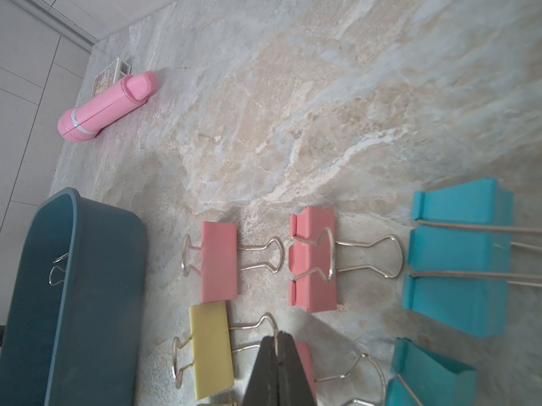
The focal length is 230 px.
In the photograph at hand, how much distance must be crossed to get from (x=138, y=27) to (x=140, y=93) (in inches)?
6.95

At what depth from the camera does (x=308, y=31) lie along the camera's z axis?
17.4 centimetres

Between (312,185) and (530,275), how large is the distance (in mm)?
101

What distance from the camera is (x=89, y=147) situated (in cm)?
41.1

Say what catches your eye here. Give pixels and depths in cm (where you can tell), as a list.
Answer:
- yellow clip (210, 344): 14.4 cm
- pink clip (306, 369)

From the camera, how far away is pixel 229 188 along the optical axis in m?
0.188

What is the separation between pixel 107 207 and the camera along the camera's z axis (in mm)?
219

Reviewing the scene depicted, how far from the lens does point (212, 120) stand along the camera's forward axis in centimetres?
22.0

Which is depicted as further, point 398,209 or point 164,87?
point 164,87

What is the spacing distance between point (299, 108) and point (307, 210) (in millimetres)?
79

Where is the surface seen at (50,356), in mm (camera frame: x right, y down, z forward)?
(-255, 166, 259)

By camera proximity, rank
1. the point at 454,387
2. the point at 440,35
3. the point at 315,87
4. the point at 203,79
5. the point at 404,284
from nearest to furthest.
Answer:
the point at 454,387, the point at 404,284, the point at 440,35, the point at 315,87, the point at 203,79

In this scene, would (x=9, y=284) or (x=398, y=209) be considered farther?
(x=9, y=284)

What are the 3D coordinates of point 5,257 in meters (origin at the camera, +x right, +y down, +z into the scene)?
(-0.621, 0.119, 0.539)

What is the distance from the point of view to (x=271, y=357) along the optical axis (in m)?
0.078

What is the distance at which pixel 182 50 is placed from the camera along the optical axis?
0.920 ft

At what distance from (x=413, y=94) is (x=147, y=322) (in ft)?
0.878

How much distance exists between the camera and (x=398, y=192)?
4.58 inches
